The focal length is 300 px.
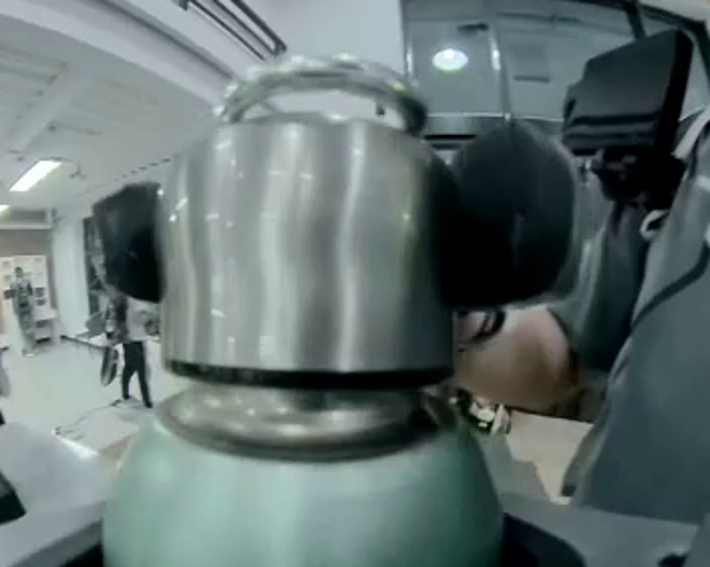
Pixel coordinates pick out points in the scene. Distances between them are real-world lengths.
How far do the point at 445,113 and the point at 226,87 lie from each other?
6.726 feet

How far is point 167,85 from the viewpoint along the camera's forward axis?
1.54 meters

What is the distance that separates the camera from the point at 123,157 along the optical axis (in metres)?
3.07

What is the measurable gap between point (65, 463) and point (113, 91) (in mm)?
2625

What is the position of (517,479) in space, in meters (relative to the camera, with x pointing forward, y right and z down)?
(1.747, 1.183, 1.273)

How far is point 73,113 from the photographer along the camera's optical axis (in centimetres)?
185.4

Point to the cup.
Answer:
(300,529)

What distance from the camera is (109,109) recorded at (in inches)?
78.58

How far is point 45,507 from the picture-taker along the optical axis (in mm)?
314

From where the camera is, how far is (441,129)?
2.97 meters

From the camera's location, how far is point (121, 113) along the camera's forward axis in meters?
2.12

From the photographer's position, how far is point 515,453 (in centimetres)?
208.3

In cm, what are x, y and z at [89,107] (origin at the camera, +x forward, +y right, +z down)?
(185.8, -208.3, -161.7)
